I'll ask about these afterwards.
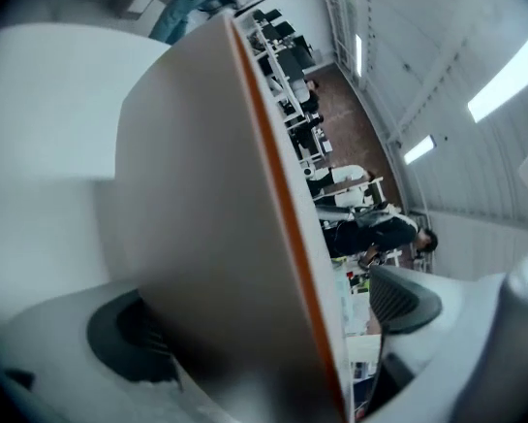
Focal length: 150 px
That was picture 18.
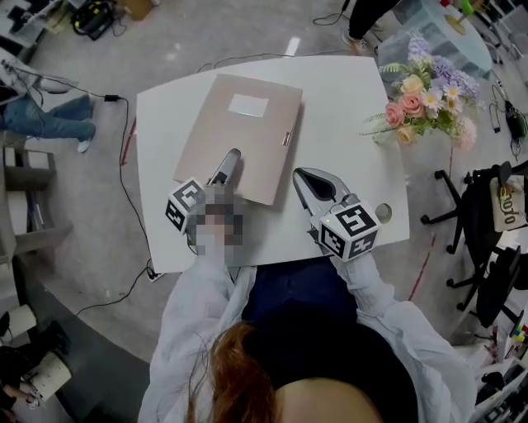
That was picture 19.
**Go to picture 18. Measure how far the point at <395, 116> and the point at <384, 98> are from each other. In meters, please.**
Best guess: 0.56 m.

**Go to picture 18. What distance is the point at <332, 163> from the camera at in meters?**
Around 3.79 m.

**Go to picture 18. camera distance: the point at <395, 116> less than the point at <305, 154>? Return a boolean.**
true

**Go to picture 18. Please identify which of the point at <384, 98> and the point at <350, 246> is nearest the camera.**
Looks like the point at <350, 246>.

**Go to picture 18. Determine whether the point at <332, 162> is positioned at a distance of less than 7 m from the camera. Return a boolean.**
true

